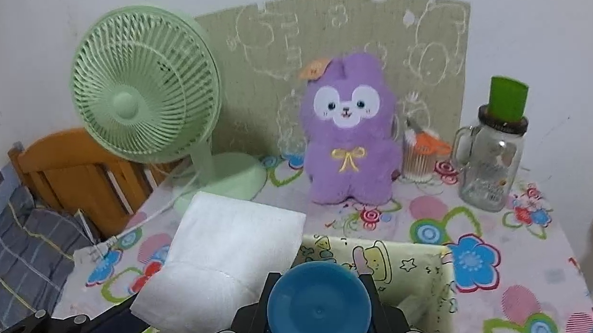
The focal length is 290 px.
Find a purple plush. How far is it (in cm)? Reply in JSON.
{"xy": [348, 131], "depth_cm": 38.1}
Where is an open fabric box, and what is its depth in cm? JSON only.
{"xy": [436, 288], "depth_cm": 21.9}
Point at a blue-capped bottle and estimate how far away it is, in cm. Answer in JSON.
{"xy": [320, 318], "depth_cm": 7.3}
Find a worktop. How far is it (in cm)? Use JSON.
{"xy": [512, 288], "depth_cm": 28.4}
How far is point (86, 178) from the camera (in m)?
0.66
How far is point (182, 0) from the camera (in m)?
0.38
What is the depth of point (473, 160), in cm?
36.4
